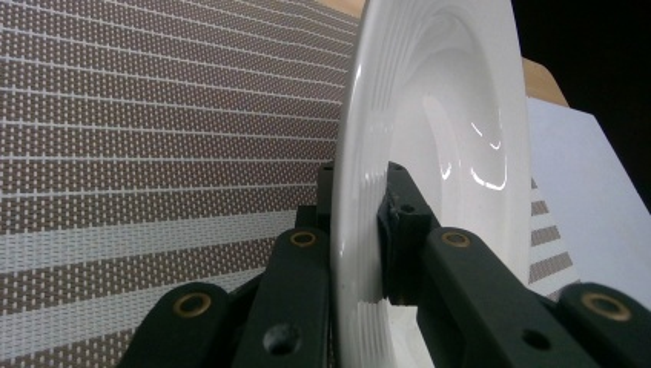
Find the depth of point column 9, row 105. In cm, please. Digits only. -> 11.1
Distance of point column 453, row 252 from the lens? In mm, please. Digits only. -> 70
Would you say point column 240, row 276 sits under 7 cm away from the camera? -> no
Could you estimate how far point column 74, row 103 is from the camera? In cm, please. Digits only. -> 12.2
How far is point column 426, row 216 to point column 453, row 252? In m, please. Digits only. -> 0.011
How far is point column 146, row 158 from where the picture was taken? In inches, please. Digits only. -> 5.0
